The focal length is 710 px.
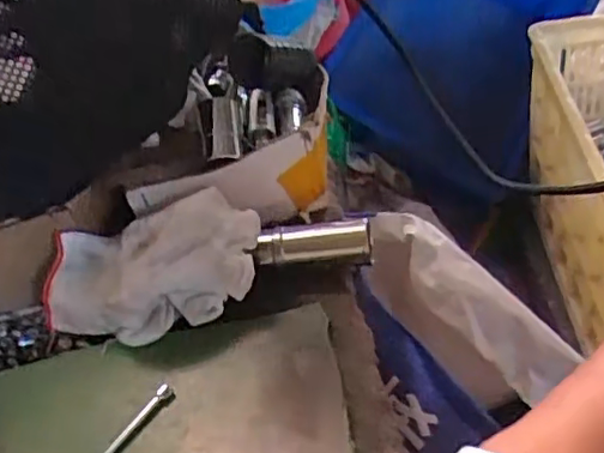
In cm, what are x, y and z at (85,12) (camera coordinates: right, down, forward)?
(-12.6, -12.6, 45.1)

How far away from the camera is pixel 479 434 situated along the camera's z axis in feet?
1.959

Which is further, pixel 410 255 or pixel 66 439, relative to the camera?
pixel 410 255

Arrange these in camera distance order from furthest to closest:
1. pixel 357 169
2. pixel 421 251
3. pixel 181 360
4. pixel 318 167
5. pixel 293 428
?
pixel 357 169
pixel 421 251
pixel 318 167
pixel 181 360
pixel 293 428

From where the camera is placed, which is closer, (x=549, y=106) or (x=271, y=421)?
(x=271, y=421)

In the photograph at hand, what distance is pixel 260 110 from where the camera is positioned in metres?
0.492

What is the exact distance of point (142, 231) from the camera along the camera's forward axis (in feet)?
1.374

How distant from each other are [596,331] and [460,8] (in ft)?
1.928

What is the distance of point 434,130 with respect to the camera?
91.4 cm

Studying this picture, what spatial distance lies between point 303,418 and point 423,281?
1.005 feet

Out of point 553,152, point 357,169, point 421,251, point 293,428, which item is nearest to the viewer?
point 293,428

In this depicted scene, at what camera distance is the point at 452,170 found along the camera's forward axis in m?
0.952

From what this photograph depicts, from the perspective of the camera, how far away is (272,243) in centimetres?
44.0

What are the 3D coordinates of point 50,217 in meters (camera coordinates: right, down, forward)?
(-0.141, -0.004, 0.427)

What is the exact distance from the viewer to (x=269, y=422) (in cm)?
36.6

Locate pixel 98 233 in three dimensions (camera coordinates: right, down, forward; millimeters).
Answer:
(-117, 5, 435)

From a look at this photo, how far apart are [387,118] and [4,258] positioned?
22.63 inches

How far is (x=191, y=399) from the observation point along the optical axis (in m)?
0.382

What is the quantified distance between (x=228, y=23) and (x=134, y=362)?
221 millimetres

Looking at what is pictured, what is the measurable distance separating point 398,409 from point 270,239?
24.9 centimetres

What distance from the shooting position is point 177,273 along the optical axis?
0.399 m

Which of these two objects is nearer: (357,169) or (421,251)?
(421,251)

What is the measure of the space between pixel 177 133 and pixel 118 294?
122mm
